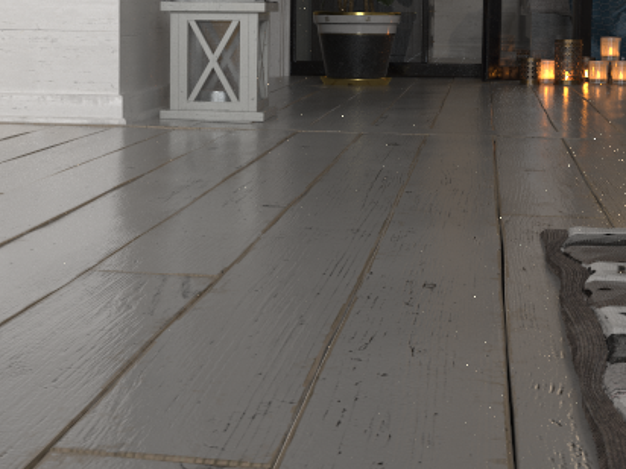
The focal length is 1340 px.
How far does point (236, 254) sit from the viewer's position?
1.68m

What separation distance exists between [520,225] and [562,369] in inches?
31.2

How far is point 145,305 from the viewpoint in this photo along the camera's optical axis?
1.38 metres

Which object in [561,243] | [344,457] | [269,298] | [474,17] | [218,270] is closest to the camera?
[344,457]

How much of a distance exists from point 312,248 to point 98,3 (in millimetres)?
1889

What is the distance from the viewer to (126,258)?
1634 mm

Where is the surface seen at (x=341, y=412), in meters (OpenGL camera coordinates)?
(0.02, -0.13, -1.03)

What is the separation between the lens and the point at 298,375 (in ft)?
3.73

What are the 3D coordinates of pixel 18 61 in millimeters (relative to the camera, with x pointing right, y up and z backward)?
(-776, 456, -3482)

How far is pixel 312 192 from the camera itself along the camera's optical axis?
7.44ft

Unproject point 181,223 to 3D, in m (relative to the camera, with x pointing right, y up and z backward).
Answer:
(-0.19, 0.02, -1.90)

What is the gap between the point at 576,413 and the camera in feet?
3.47

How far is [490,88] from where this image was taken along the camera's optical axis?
5.31 metres

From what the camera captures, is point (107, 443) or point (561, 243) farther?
point (561, 243)

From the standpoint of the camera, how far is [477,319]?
4.45 ft

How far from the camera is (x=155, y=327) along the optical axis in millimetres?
1289

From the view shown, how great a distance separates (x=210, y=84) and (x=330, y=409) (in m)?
2.70

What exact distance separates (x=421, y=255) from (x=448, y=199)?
49 centimetres

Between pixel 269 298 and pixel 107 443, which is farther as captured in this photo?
pixel 269 298

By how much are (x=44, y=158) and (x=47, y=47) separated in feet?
2.86

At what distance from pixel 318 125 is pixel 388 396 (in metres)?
2.48

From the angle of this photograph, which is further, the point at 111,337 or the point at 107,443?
the point at 111,337

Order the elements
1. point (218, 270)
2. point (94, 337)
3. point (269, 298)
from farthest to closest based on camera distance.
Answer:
point (218, 270), point (269, 298), point (94, 337)
